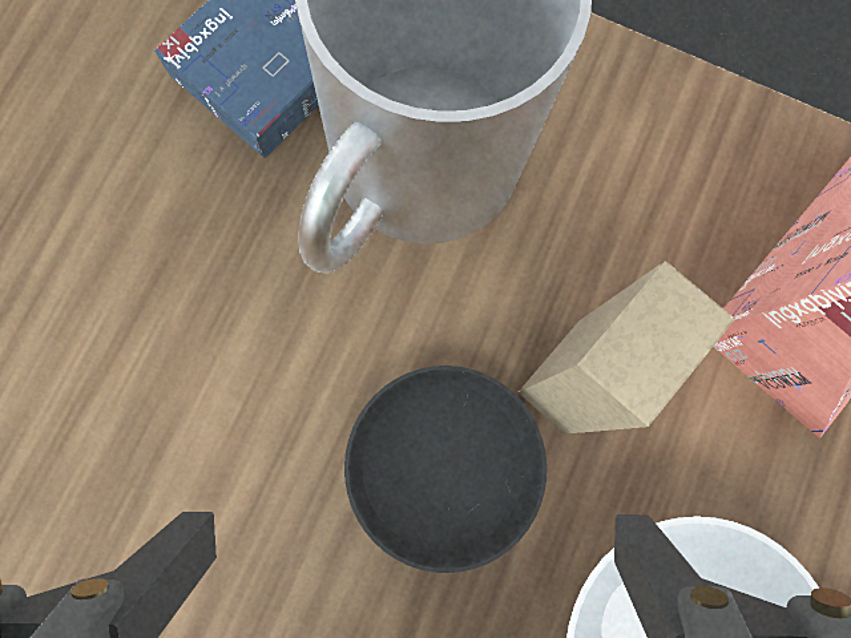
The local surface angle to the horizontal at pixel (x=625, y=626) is 0 degrees.
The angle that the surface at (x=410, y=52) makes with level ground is 90 degrees.
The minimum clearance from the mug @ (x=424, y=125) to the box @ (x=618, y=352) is 0.055 m.
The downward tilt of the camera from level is 79 degrees.
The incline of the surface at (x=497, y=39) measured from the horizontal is 90 degrees.
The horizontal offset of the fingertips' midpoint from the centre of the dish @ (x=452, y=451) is 0.018 m.
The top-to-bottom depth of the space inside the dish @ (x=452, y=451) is 0.014 m.
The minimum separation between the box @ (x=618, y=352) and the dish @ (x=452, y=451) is 0.004 m.
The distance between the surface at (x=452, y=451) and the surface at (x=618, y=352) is 0.100 m.
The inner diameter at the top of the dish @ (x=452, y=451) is 0.071 m.
